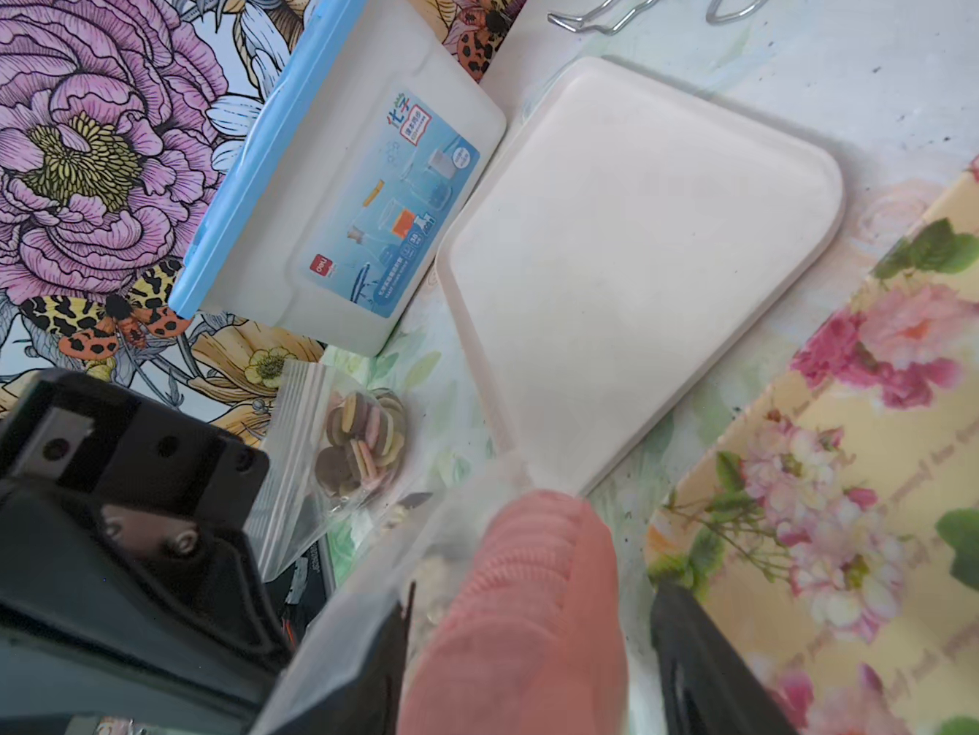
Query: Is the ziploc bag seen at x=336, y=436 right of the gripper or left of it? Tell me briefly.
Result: Left, no doubt.
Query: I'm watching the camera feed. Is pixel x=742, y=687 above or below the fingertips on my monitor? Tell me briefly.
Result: In the shot, pixel x=742, y=687 is below the fingertips.
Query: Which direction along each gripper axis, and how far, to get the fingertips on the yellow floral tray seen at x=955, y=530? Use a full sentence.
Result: Move the gripper 12.7 centimetres to the right, 2.9 centimetres down and 4.5 centimetres forward.
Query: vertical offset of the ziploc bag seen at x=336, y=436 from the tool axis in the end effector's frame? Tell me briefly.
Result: Move the gripper 14.7 centimetres down.
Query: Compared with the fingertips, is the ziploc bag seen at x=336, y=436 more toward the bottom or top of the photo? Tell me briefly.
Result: The ziploc bag seen at x=336, y=436 is closer to the top edge than the fingertips.
